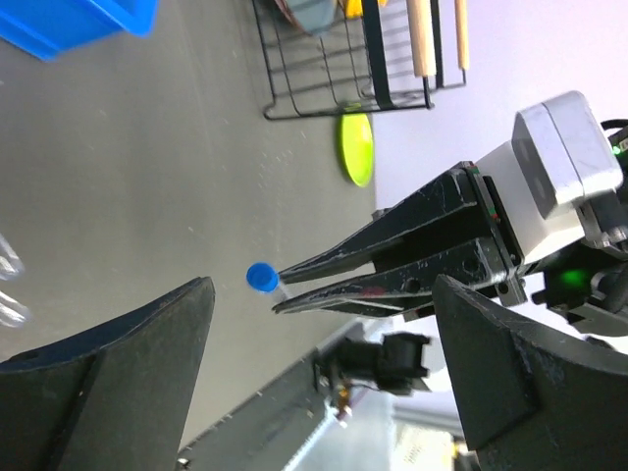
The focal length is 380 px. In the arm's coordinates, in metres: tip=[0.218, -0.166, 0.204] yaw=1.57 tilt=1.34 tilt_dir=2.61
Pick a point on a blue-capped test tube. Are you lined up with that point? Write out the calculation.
Blue-capped test tube: pixel (262, 277)
Where the gripper would land if lowered vertically: (39, 286)
Error right in the image: about 0.010 m
Error up in the image: about 0.003 m
Image right, in the arm's axes = (cos(yaw), sin(yaw)) = (cos(1.57), sin(1.57)) = (0.001, 1.000)
Image up, in the arm's axes = (-sin(yaw), cos(yaw)) = (-1.000, 0.001)
Move = error right * image right + error up * image up = 0.010 * (0.001, 1.000) + 0.003 * (-1.000, 0.001) = (-0.003, 0.010) m
Goal = tip + move = (0.218, -0.166) + (-0.003, 0.010) = (0.215, -0.156) m
Length of the move = sqrt((-0.003)^2 + 0.010^2) = 0.010 m
Lined up (within 0.02 m)? 0.010 < 0.02, so yes
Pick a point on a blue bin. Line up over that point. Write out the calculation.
Blue bin: pixel (46, 28)
Where the gripper would land if lowered vertically: (39, 286)
Error right in the image: about -0.027 m
Error up in the image: about 0.141 m
Image right, in the arm's axes = (cos(yaw), sin(yaw)) = (cos(1.57), sin(1.57)) = (0.001, 1.000)
Image up, in the arm's axes = (-sin(yaw), cos(yaw)) = (-1.000, 0.001)
Move = error right * image right + error up * image up = -0.027 * (0.001, 1.000) + 0.141 * (-1.000, 0.001) = (-0.141, -0.027) m
Goal = tip + move = (0.218, -0.166) + (-0.141, -0.027) = (0.077, -0.193) m
Length of the move = sqrt((-0.141)^2 + (-0.027)^2) = 0.144 m
Lined up to begin with (within 0.02 m)? 0.144 >= 0.02, so no
